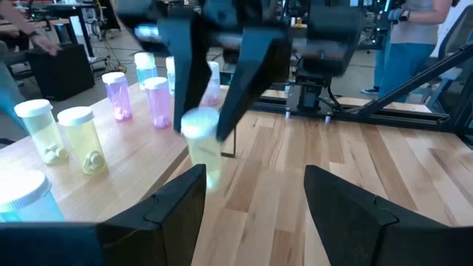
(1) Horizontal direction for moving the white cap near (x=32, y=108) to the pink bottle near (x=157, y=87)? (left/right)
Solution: Right.
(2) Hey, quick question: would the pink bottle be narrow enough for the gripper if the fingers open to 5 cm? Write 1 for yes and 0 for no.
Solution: 1
